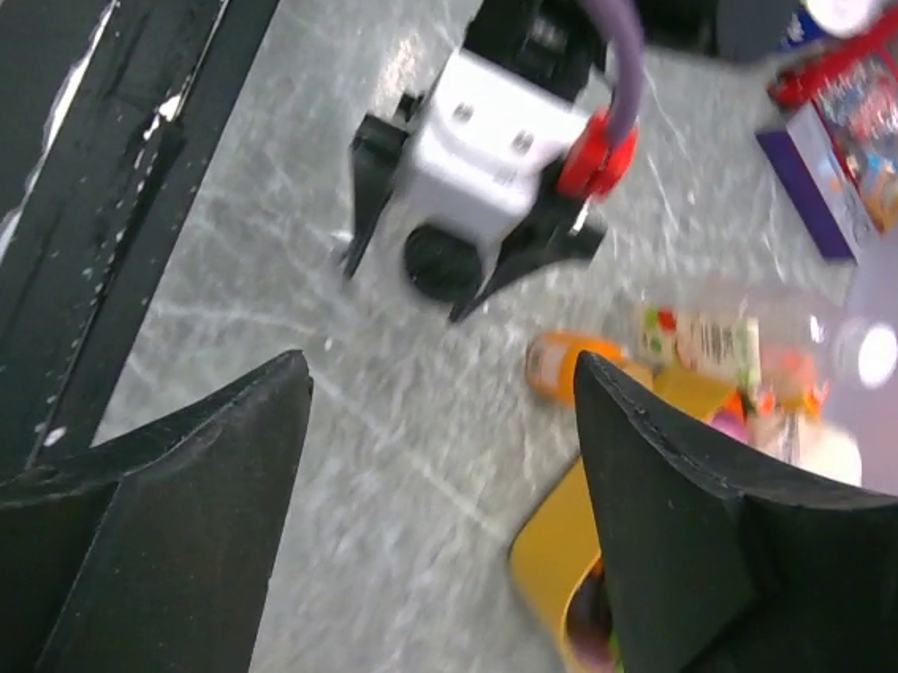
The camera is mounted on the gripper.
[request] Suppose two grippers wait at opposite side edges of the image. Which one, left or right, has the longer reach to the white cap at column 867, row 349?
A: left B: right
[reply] A: left
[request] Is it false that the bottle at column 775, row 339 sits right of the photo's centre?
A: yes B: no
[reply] B: no
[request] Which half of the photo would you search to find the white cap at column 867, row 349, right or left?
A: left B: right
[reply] B: right
